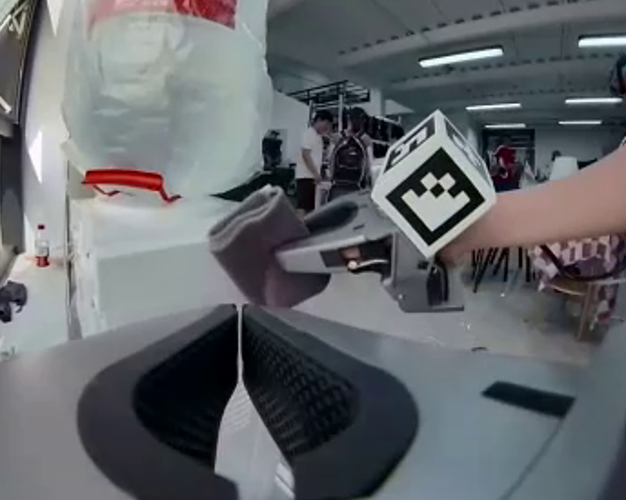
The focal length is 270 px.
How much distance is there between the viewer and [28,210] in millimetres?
937

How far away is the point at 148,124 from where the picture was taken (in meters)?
0.21

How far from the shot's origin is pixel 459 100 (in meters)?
4.83

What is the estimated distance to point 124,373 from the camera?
60 millimetres

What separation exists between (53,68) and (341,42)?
3755mm

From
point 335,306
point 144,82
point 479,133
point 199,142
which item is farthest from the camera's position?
point 479,133

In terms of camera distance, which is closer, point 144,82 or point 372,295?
point 144,82

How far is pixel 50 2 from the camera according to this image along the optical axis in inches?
24.21

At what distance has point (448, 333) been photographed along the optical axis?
5.970ft

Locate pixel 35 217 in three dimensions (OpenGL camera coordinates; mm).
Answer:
(-1401, 71, -972)

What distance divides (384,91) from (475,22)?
2189 mm

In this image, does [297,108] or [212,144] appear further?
[297,108]

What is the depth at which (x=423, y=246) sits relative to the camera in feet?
0.67

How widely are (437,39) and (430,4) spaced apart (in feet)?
2.14

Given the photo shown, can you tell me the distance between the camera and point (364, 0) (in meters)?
2.31

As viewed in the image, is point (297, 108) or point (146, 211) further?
point (297, 108)

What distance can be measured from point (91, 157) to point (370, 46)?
4443mm

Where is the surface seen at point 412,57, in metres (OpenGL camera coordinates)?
(1.646, 2.706, -3.493)

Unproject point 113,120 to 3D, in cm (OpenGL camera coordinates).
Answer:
(-19.3, 12.0, -20.2)

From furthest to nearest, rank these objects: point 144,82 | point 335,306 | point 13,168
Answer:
point 335,306 → point 13,168 → point 144,82

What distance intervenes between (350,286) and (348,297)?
0.20 metres

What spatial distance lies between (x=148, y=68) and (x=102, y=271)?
19.7cm

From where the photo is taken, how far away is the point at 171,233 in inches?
9.64
